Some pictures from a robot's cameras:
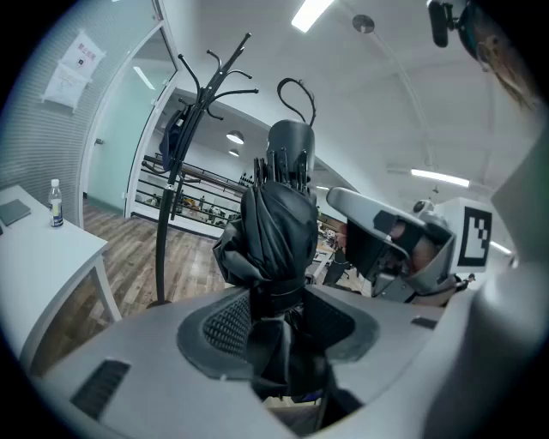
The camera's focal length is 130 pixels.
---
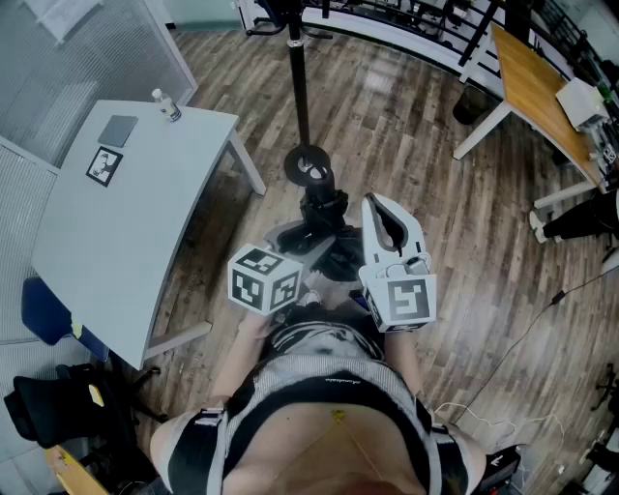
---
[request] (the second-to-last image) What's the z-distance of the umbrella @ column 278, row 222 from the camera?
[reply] Somewhere near 9.6 centimetres.
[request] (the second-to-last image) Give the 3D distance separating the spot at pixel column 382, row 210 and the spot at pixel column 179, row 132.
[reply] Just about 71.1 centimetres.
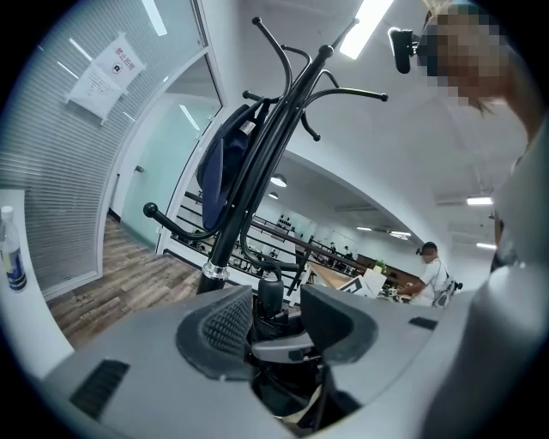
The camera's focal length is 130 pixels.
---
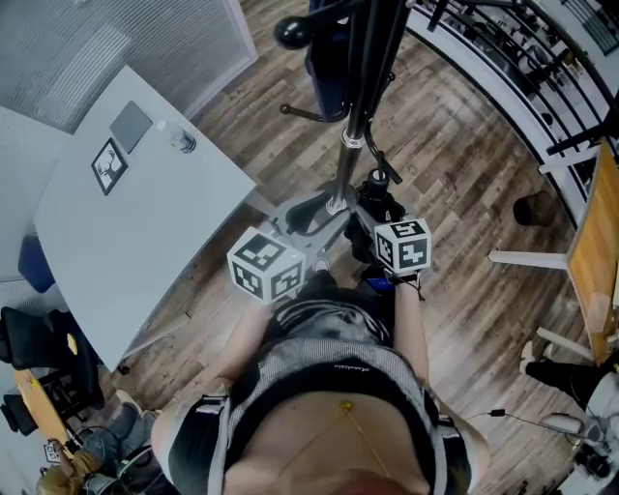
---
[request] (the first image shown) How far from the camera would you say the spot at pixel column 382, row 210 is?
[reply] Roughly 9.1 centimetres.
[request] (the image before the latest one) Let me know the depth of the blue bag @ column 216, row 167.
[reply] Looks like 17.0 centimetres.
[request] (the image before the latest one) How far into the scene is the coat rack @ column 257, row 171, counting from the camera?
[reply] Maybe 21.6 centimetres.
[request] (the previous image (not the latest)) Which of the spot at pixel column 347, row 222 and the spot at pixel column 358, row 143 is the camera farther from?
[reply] That would be the spot at pixel column 347, row 222.
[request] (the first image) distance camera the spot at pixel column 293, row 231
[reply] Its depth is about 9.7 centimetres.
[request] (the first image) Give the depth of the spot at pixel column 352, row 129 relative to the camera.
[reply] Depth: 226.4 centimetres.
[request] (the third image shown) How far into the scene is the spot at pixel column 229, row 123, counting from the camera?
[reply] The depth is 19.6 centimetres.
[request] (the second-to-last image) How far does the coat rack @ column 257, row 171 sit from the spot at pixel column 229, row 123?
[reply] Roughly 10.9 centimetres.
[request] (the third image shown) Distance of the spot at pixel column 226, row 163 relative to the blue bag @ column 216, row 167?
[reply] Estimated: 6.9 centimetres.
